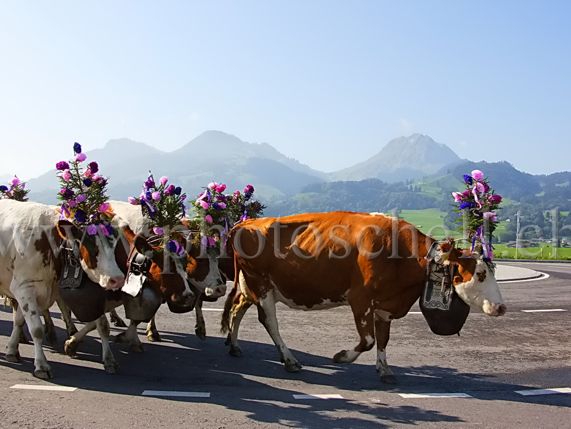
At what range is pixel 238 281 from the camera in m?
8.10

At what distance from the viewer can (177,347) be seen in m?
8.34

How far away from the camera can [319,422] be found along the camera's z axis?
5105 millimetres

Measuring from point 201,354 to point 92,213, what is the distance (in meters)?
2.86

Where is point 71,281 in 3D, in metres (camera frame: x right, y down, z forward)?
(-2.99, 0.93, 6.85)

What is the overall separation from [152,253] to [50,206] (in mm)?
1976

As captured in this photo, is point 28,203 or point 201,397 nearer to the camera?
point 201,397

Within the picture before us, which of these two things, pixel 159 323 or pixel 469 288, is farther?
pixel 159 323

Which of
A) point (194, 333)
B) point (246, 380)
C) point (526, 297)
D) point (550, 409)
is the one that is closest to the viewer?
point (550, 409)

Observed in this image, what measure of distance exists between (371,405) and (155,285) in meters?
3.62

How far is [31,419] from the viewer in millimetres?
4955

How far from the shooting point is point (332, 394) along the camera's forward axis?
6109mm

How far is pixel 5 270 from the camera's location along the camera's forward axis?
6900 millimetres

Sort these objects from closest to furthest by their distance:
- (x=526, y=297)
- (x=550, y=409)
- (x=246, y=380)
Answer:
(x=550, y=409), (x=246, y=380), (x=526, y=297)

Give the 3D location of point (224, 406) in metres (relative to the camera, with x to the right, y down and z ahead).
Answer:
(-0.69, 2.16, 5.53)

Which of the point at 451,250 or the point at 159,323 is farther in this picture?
the point at 159,323

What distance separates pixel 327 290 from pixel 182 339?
340cm

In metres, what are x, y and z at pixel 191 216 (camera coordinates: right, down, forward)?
(-1.55, 0.03, 8.09)

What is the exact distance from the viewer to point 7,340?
8513 millimetres

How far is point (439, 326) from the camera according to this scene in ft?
22.4

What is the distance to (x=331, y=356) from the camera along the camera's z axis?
802 centimetres

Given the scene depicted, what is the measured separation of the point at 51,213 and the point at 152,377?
285 cm

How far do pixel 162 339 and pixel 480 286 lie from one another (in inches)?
219
